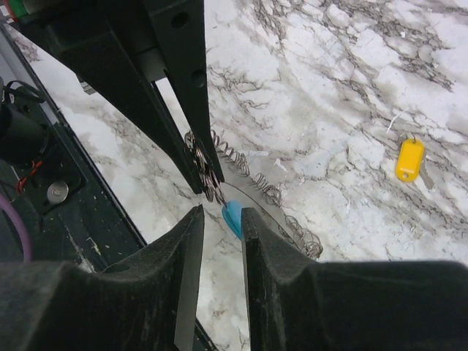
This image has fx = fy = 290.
After a horizontal flip of the image, would the marble sit on the left side of the small yellow key at (412, 151)? Return JSON.
Answer:
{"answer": "no"}
If a vertical line is drawn on the image halfway between the marble and the small yellow key at (412, 151), is the small yellow key at (412, 151) to its left or right? Return JSON.
Answer:
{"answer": "right"}
